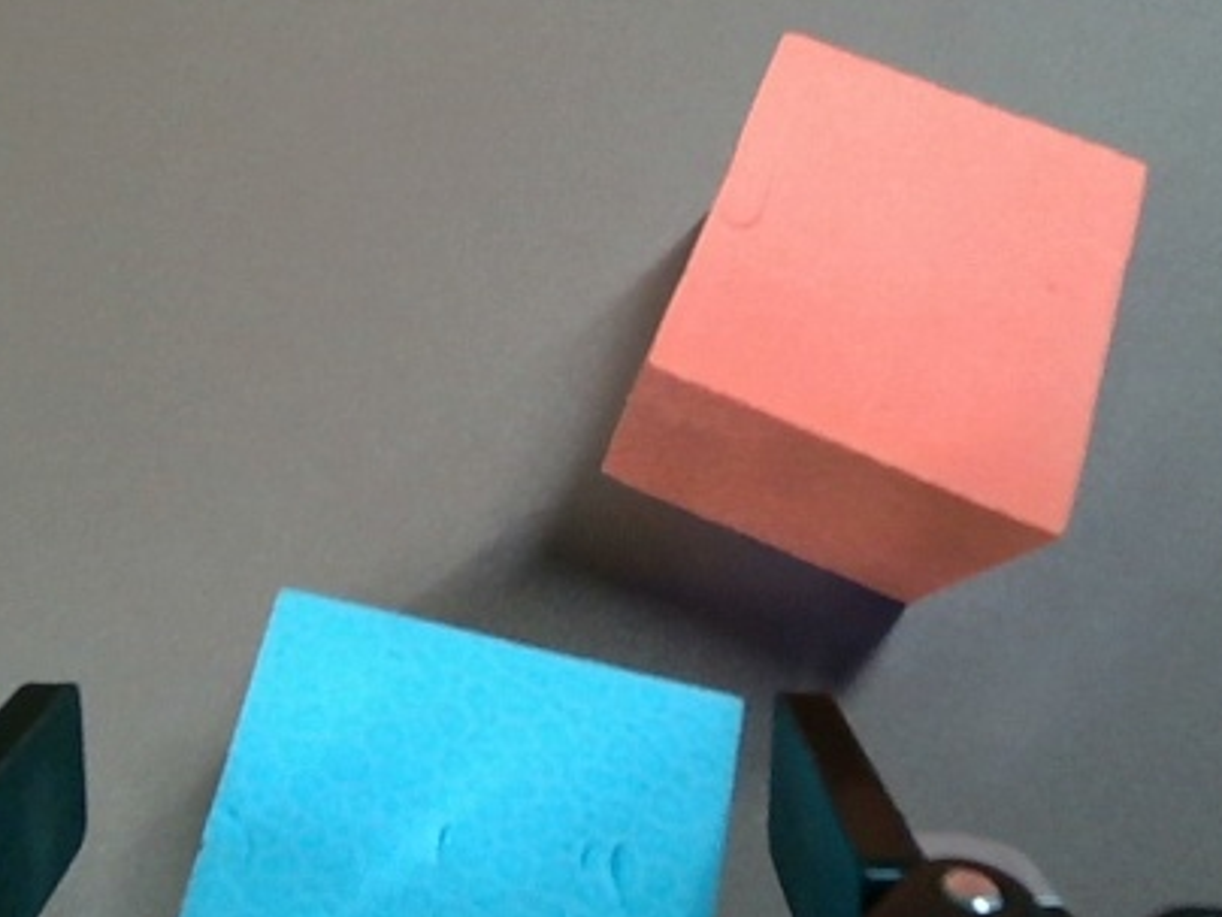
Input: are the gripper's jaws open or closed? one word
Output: open
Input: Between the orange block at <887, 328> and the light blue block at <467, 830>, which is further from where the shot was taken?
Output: Looks like the orange block.
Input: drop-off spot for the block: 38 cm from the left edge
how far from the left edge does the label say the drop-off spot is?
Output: the label says it's 38 cm from the left edge.
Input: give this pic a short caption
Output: gripper near blue and coral blocks
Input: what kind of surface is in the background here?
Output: it's a plain, smooth-looking grey surface.
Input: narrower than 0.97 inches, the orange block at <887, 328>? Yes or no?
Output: No.
